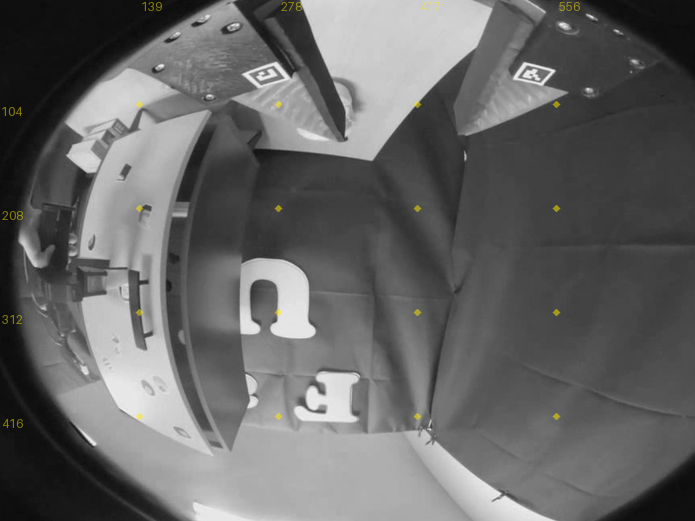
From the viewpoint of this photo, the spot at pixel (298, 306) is 940 mm away.
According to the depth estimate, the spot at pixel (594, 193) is 376 mm from the camera.
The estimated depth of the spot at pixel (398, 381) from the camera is 1009 mm.
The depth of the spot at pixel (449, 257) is 951 mm.
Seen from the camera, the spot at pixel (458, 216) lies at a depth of 920 mm.
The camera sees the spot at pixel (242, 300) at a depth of 907 mm.
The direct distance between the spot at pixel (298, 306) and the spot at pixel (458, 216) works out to 732 mm.
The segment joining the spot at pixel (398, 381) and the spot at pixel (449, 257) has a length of 657 mm.
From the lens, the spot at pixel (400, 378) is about 1008 mm away.
